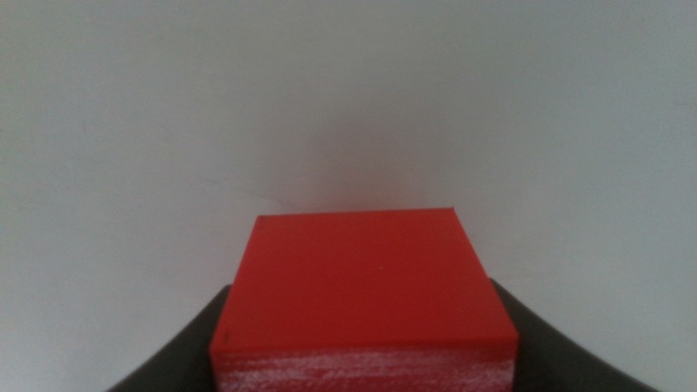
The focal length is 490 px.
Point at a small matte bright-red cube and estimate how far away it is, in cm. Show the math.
Pixel: (364, 310)
Opposite edges: (227, 300), (499, 300)
Size in the image = 499 − 227 = 272 px
Actual size ≈ 5.4 cm
Distance from the camera = focal length × actual size ÷ size in the image = 490 × 5.4 ÷ 272 = 9.7 cm
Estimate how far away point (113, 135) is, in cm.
13.0
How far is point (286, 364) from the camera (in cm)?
8.1
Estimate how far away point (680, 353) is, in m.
0.179
